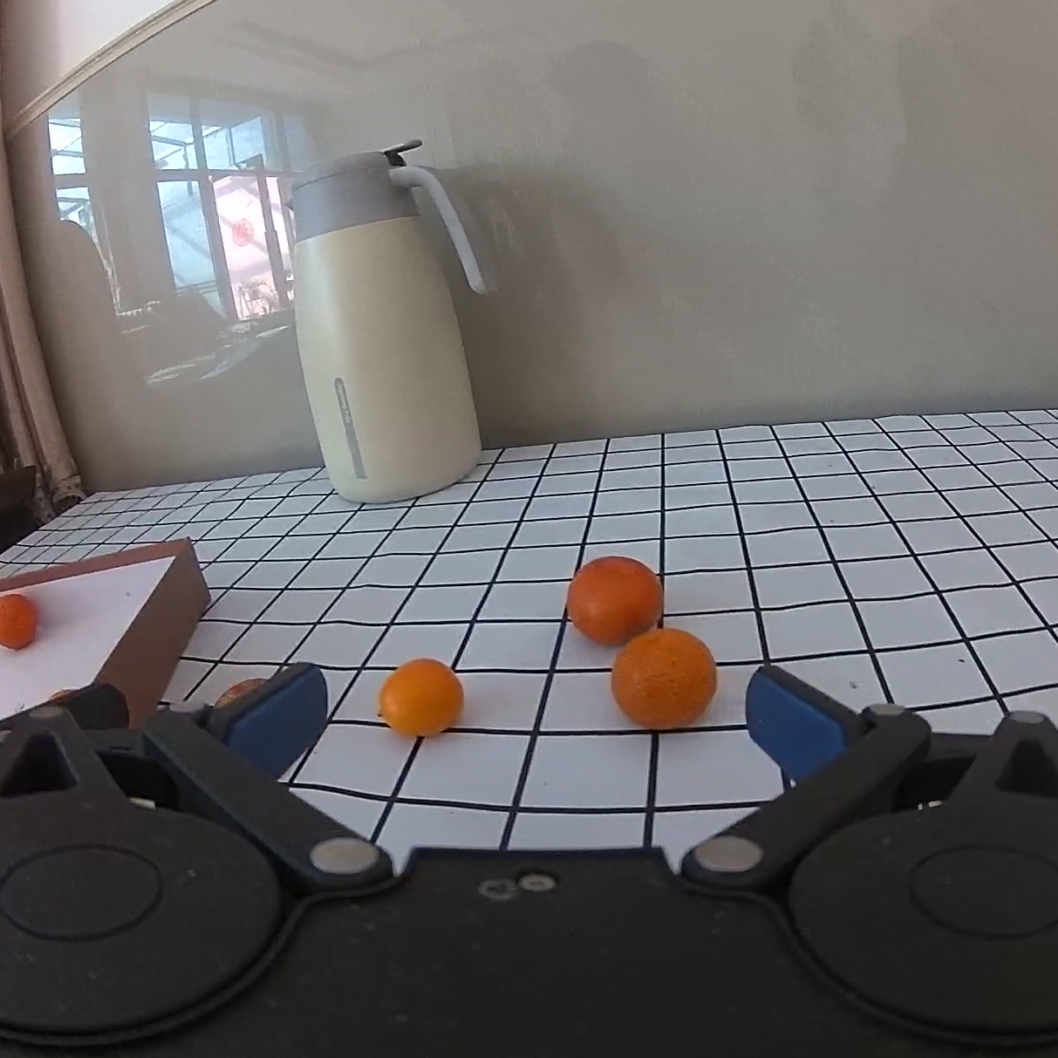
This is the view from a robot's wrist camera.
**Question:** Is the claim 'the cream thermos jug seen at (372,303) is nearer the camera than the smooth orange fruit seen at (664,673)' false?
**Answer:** yes

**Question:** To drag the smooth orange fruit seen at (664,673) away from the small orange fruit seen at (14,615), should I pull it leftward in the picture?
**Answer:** no

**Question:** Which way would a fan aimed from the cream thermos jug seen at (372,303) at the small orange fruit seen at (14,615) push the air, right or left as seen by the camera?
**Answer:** left

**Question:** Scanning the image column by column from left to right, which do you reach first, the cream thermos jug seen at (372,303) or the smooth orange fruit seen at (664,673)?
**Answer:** the cream thermos jug

